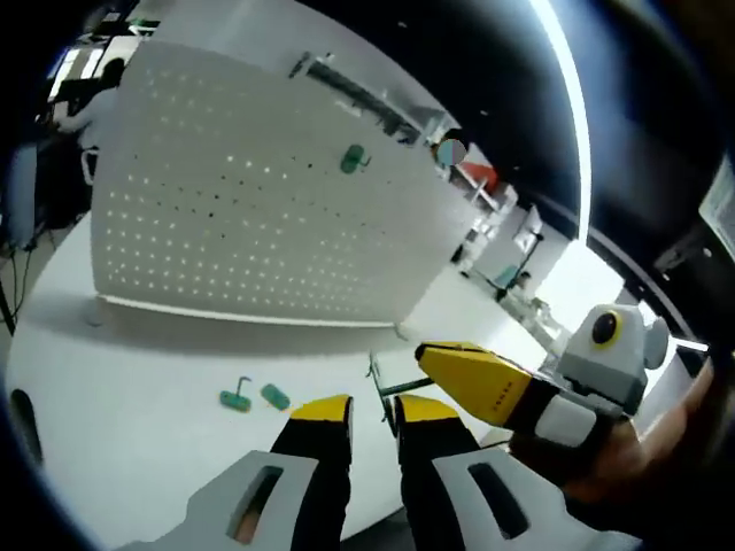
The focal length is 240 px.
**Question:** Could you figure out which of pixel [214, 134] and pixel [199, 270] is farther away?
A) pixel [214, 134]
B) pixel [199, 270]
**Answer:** B)

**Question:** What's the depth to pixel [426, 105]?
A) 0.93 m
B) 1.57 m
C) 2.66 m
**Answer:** C)

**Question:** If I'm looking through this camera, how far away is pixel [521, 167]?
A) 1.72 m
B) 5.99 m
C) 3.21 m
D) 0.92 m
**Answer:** C)

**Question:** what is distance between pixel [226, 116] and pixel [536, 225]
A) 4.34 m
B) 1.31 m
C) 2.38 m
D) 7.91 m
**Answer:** C)

